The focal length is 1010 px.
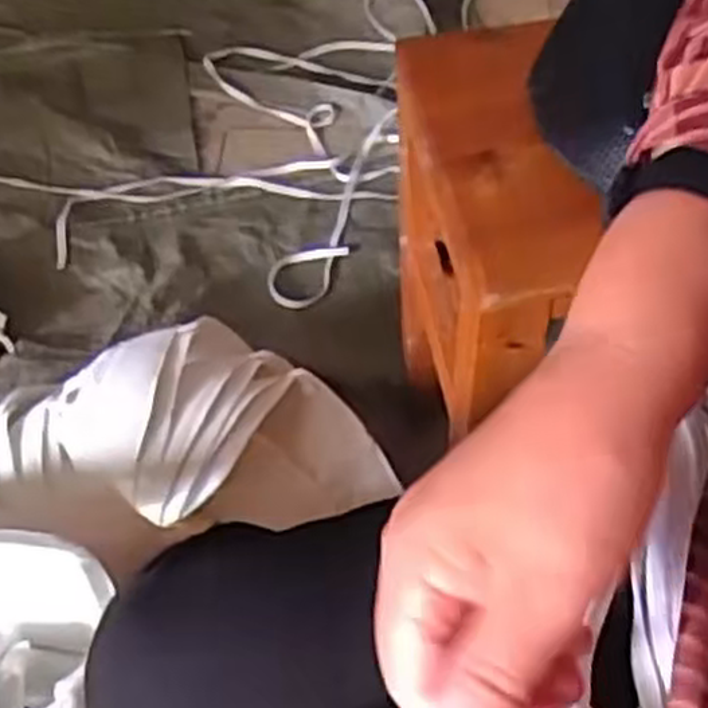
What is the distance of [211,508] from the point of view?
79.6cm

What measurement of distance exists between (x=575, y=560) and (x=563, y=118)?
1.209 feet

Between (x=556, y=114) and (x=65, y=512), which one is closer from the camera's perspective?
(x=556, y=114)

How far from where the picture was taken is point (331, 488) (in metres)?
0.871

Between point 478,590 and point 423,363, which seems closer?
point 478,590

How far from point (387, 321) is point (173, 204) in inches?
11.62

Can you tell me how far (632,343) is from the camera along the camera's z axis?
0.932 feet

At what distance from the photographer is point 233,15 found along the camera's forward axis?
1453mm

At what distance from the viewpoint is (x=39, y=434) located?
0.826 meters

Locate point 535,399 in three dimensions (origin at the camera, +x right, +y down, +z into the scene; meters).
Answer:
(0.053, 0.013, 0.290)

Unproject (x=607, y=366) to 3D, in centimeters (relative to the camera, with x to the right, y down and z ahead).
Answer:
(7.3, 0.3, 28.5)

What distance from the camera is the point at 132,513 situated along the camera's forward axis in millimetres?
744

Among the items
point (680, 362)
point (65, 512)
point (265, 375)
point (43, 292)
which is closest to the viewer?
point (680, 362)

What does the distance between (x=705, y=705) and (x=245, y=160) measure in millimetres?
1018

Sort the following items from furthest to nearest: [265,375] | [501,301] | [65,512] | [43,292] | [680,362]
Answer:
[43,292] > [265,375] > [65,512] > [501,301] > [680,362]

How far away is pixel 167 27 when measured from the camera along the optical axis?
4.625ft

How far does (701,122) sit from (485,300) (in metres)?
0.237

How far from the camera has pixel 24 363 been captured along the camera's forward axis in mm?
995

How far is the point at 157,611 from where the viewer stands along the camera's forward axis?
402 mm

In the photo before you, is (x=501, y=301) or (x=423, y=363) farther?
(x=423, y=363)

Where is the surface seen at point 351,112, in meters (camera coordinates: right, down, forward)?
(-0.001, -0.299, 1.257)

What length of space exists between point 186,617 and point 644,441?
206 millimetres

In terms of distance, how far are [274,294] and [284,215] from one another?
143 mm
